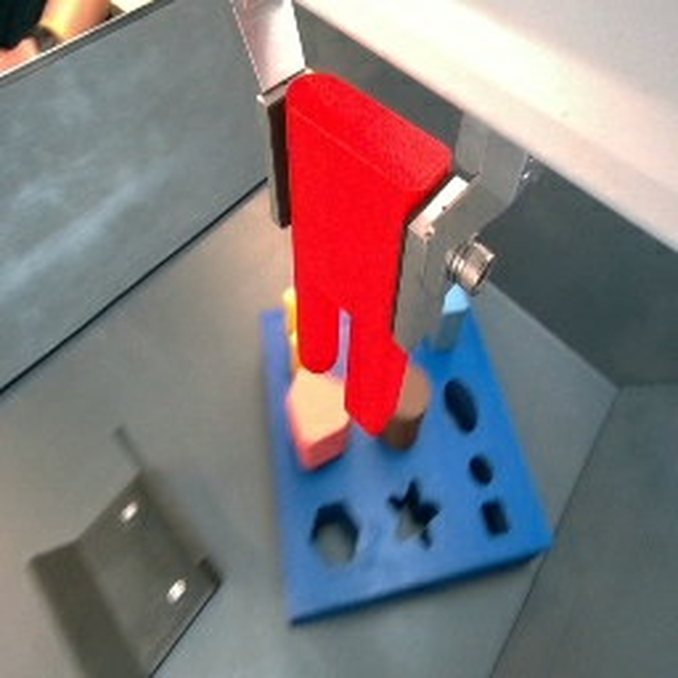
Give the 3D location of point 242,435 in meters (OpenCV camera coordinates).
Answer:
(-0.094, 0.077, 0.436)

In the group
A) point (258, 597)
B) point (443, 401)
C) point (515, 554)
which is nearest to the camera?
point (515, 554)

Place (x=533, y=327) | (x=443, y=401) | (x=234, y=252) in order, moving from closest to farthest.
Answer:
(x=443, y=401), (x=533, y=327), (x=234, y=252)

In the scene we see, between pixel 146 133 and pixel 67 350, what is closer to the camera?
pixel 67 350

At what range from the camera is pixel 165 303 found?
1.664ft

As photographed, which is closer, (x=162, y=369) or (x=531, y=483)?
(x=531, y=483)

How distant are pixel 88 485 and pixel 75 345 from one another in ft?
0.450

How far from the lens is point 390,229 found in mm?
120

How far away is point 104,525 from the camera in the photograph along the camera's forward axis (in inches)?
15.17

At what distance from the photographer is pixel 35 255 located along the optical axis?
0.459 metres

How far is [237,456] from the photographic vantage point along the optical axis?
426 mm

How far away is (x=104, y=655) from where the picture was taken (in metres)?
0.327

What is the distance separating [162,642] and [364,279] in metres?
0.332

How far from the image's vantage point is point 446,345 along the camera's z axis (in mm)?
426

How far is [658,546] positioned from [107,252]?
1.958ft

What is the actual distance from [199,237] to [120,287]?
11.2 centimetres

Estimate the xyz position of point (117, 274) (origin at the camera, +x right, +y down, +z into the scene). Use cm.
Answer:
(-26.1, -6.0, 50.2)

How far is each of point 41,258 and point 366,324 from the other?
1.531ft

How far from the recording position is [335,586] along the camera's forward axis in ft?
1.081

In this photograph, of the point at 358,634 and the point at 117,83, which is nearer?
the point at 358,634

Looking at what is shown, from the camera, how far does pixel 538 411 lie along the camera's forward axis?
1.501ft

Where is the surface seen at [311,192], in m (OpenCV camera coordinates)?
(-0.007, -0.037, 0.137)

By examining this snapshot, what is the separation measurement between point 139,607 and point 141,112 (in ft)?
1.399
